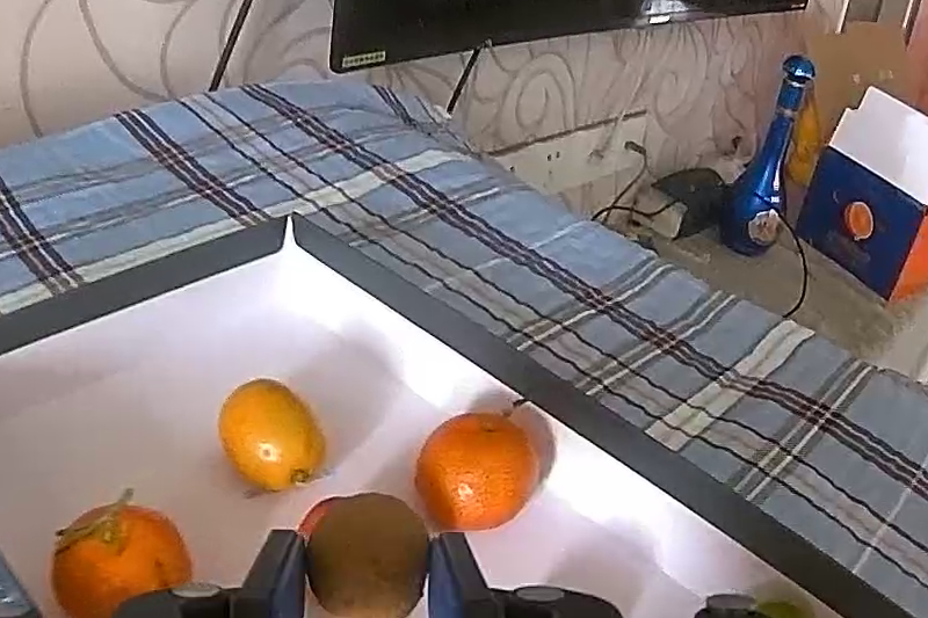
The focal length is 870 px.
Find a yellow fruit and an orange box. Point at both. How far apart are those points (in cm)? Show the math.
Yellow fruit: at (272, 435), depth ≈ 26.4 cm
Orange box: at (905, 204), depth ≈ 110.5 cm
Offset in the image plane ≈ 87.0 cm
Depth offset = 110.5 - 26.4 = 84.1 cm
Straight-line distance = √(offset in the image plane² + depth offset²) = √(87.0² + 84.1²) = 121.0 cm
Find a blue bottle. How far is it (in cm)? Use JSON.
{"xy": [770, 169], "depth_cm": 113.7}
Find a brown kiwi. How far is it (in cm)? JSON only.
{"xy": [368, 557], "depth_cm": 14.1}
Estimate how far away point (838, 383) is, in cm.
34.8
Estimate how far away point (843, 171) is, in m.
1.185
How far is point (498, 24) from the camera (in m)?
0.724
